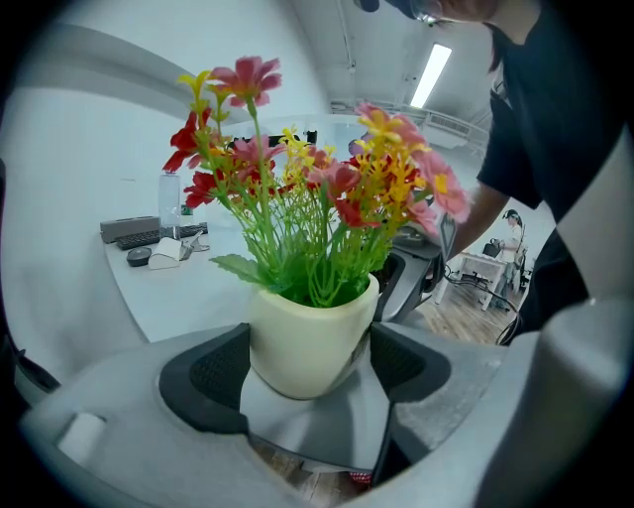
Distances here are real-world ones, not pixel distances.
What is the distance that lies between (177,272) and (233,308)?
0.551 feet

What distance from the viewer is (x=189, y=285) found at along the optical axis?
199 millimetres

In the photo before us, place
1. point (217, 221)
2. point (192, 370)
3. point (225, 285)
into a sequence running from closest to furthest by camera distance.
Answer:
1. point (192, 370)
2. point (225, 285)
3. point (217, 221)

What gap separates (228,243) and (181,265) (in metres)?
0.118

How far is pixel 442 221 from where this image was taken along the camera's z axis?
133mm

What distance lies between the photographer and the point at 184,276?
0.723ft

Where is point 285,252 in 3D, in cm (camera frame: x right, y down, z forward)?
(-1.5, 0.1, 8.0)

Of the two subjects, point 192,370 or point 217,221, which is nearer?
point 192,370

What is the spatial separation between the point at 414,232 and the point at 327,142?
0.199 meters

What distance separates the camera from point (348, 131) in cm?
20.3

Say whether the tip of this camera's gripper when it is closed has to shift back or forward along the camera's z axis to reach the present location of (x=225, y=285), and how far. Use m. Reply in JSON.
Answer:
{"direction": "forward", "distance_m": 0.113}

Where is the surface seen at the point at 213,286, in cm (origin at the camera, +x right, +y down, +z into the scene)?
(-15.9, 5.7, 21.2)

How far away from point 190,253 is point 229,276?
18.0cm

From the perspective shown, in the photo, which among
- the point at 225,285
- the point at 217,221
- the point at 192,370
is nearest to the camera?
the point at 192,370

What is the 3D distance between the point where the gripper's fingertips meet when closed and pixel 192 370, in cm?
9.0

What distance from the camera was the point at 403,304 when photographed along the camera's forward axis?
10.8 cm

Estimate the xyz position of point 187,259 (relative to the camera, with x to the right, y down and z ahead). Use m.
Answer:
(-0.294, 0.021, 0.293)

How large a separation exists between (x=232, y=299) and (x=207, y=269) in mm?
127

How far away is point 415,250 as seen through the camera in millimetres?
152

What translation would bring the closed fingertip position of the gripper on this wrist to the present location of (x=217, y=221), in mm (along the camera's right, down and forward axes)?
(-238, -124, 215)

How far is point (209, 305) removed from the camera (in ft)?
0.547

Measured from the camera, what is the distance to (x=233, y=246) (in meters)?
0.338

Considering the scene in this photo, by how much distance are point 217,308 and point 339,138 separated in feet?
1.025

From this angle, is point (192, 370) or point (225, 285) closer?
point (192, 370)

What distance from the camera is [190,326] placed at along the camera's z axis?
0.409ft
